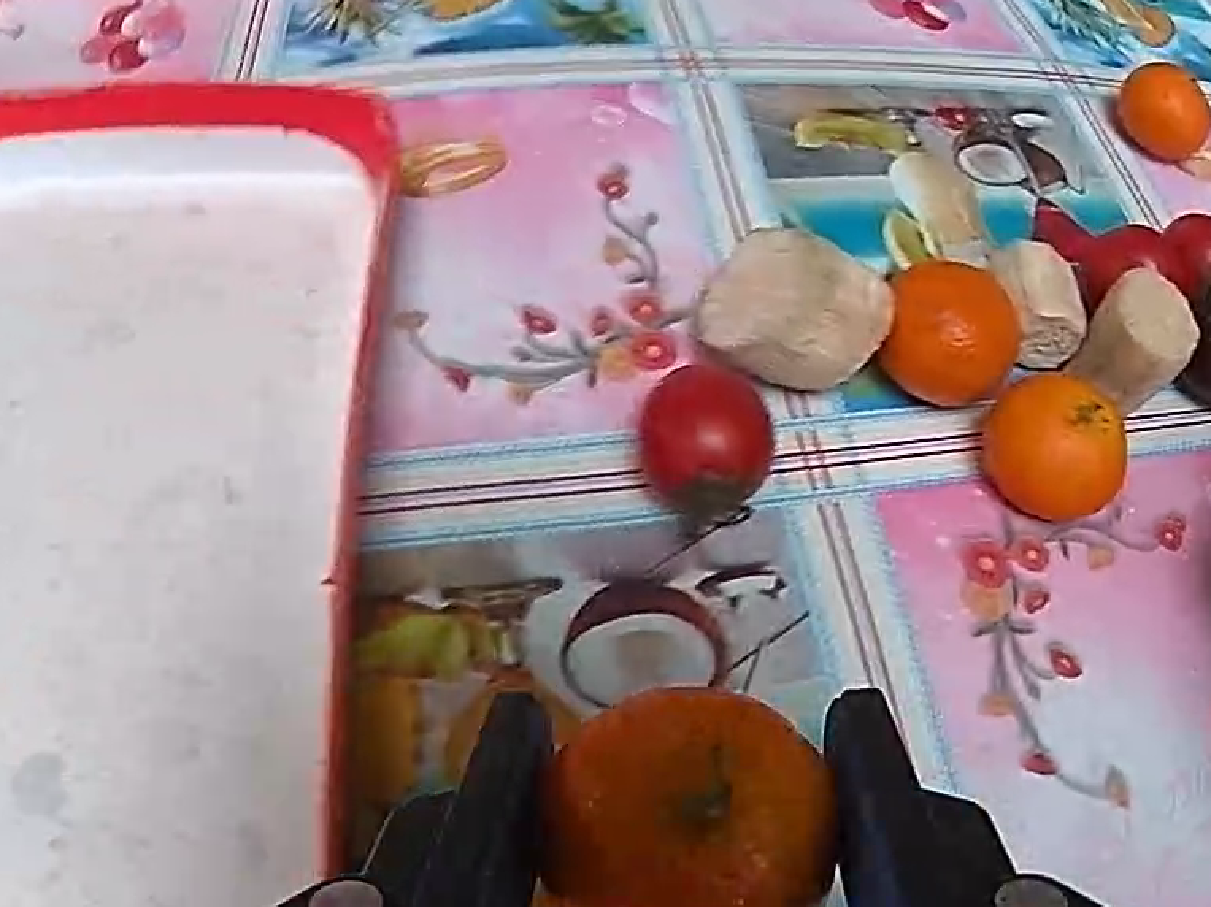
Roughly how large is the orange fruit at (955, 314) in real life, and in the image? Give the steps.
True size ≈ 3.5 cm
Endpoints: (938, 405), (965, 265)
Size in the image = √((965 - 938)² + (405 - 265)²) = 143 px
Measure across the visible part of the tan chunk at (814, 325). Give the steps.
True size ≈ 4.0 cm
Endpoints: (721, 265), (867, 359)
Size in the image = √((867 - 721)² + (359 - 265)²) = 174 px
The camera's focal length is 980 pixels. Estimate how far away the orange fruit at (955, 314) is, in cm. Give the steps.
Distance from the camera = focal length × true size / size in the image = 980 × 3.5 / 143 = 24.0 cm
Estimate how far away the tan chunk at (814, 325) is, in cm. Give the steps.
Distance from the camera = focal length × true size / size in the image = 980 × 4.0 / 174 = 22.5 cm
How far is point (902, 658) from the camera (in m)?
0.20
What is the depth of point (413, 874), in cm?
8.4
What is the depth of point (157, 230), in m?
0.23
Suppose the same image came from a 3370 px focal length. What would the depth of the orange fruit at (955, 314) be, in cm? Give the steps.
Distance from the camera = focal length × true size / size in the image = 3370 × 3.5 / 143 = 82.5 cm
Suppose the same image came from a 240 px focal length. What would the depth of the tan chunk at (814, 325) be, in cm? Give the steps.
Distance from the camera = focal length × true size / size in the image = 240 × 4.0 / 174 = 5.5 cm
